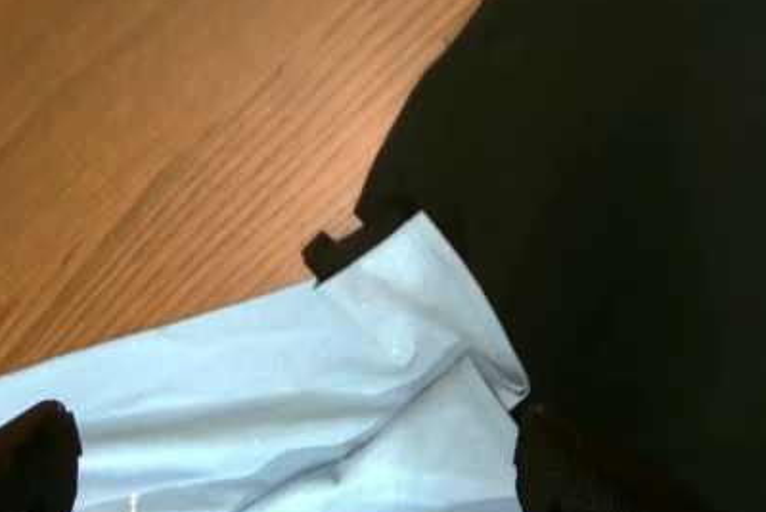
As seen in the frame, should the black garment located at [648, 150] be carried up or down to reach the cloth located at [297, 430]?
Down.
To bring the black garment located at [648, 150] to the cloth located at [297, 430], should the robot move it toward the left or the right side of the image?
Left.
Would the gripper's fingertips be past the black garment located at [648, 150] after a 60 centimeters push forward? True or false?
True.
